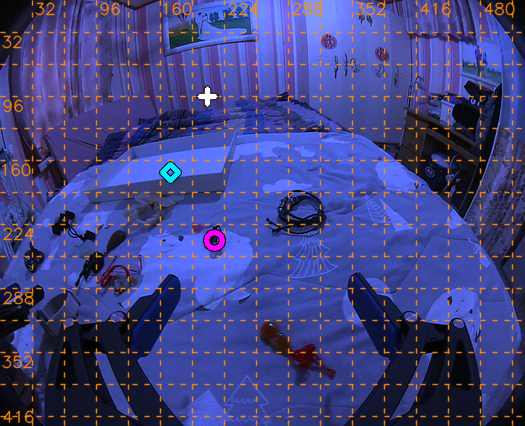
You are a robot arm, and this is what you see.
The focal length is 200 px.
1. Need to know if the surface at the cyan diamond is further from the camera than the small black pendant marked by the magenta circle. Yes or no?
yes
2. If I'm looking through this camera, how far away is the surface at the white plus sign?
around 2557 mm
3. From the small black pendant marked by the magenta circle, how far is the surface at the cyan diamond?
around 247 mm
